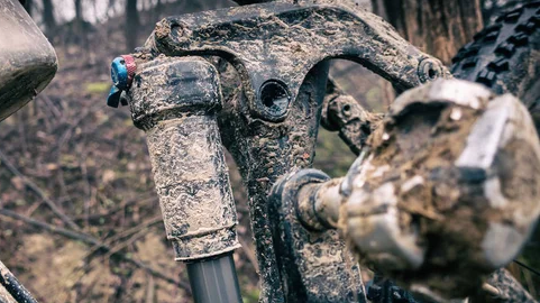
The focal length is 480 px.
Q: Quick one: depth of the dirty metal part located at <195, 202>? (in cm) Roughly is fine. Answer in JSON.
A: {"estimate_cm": 26}
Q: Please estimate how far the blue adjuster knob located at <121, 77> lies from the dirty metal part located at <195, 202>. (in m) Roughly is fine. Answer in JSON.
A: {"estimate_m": 0.08}
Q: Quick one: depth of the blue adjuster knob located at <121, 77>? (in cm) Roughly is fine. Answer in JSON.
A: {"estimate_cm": 27}
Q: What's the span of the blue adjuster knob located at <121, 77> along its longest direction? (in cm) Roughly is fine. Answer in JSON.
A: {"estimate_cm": 3}
